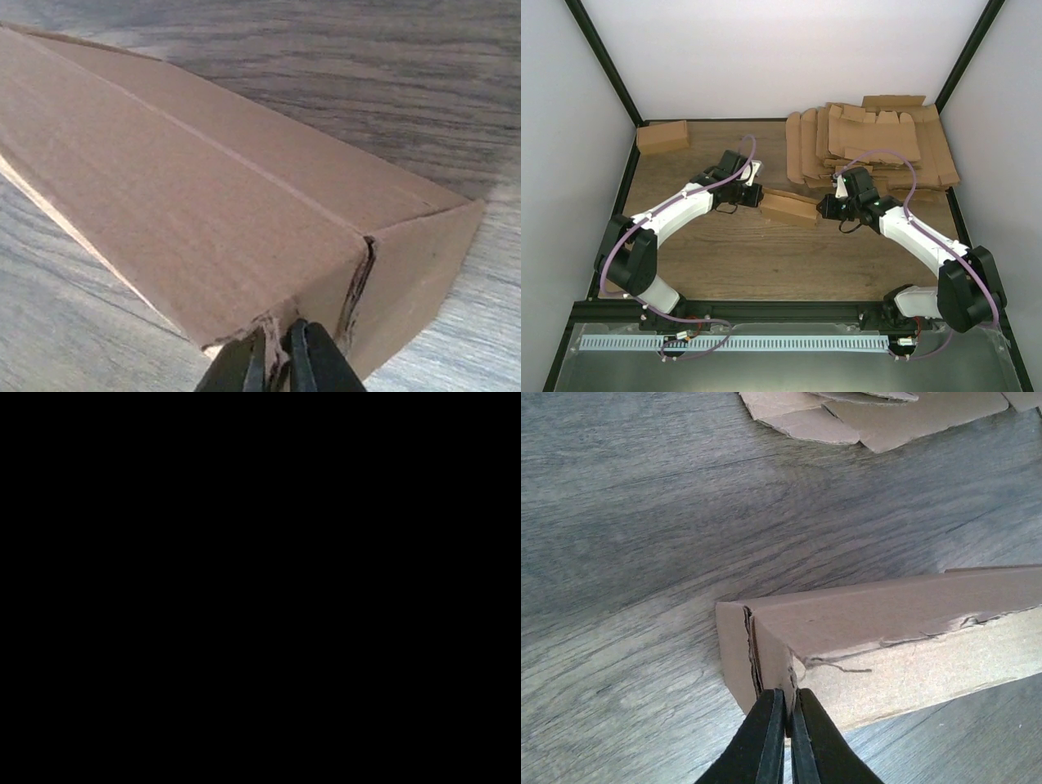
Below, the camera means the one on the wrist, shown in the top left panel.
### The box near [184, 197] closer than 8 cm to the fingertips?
Yes

